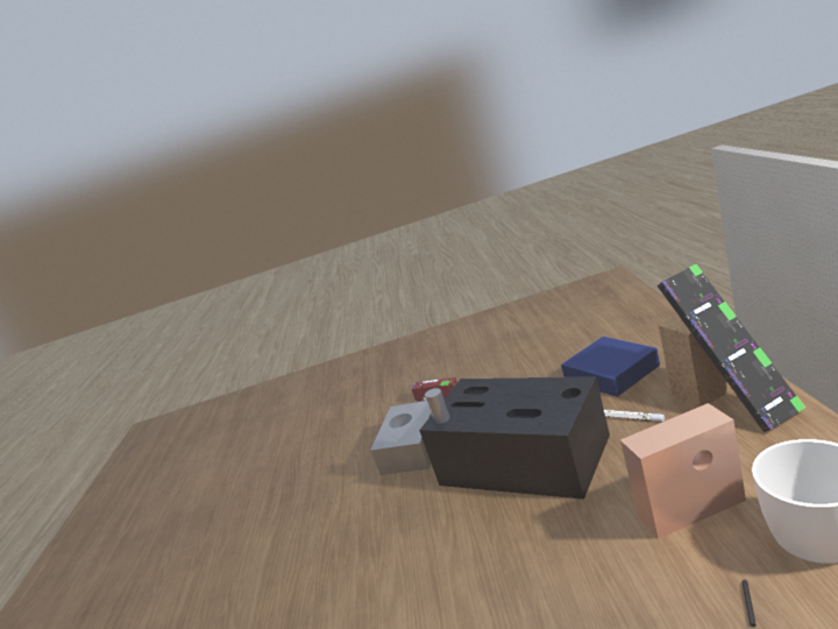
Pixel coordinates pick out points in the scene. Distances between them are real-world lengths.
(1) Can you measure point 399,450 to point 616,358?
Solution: 300 mm
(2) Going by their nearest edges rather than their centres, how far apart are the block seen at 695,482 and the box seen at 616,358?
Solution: 192 mm
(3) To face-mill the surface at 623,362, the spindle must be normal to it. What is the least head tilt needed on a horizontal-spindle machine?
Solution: 89 degrees
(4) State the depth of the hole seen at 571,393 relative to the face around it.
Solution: 9 mm
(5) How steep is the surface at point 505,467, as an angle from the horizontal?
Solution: 90 degrees
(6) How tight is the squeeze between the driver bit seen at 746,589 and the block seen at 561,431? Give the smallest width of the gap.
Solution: 165 mm
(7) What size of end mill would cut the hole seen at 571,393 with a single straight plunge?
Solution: 21 mm
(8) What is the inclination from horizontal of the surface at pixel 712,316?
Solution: 51 degrees
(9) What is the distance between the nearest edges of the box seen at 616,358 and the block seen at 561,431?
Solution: 77 mm
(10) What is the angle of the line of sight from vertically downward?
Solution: 70 degrees
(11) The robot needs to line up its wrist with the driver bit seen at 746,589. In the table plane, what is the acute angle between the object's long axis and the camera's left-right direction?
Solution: 72 degrees
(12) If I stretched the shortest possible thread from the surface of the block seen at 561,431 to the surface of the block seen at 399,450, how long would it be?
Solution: 28 mm
